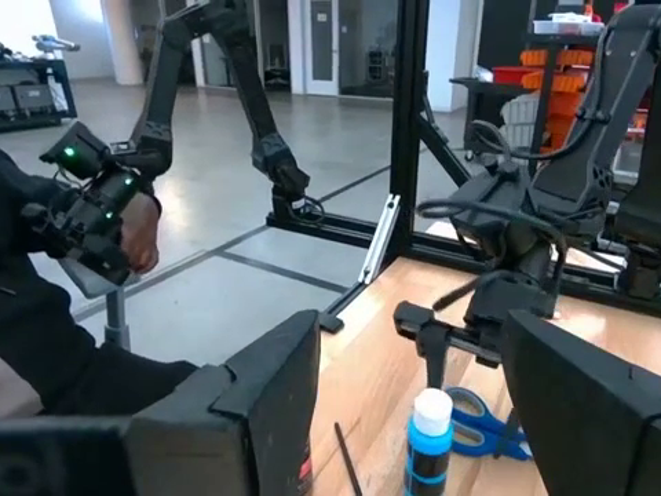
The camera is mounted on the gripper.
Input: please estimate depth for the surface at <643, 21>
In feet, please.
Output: 1.3 ft
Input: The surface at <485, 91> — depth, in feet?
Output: 12.2 ft
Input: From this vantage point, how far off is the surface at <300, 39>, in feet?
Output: 19.0 ft
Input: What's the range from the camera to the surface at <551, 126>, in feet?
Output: 8.5 ft
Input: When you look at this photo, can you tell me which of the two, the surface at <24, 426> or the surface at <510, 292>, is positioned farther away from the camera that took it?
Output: the surface at <510, 292>
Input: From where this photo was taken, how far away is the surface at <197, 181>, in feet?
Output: 13.8 ft
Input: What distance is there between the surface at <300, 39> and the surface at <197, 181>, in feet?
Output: 9.0 ft
